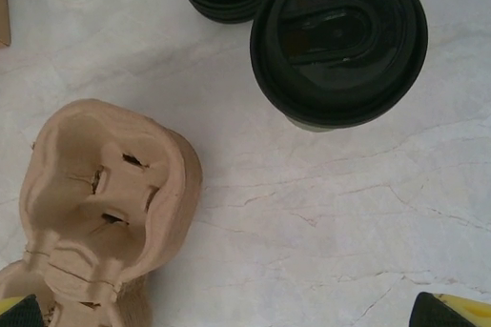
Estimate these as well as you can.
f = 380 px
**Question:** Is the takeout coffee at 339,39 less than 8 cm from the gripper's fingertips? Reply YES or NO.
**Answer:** NO

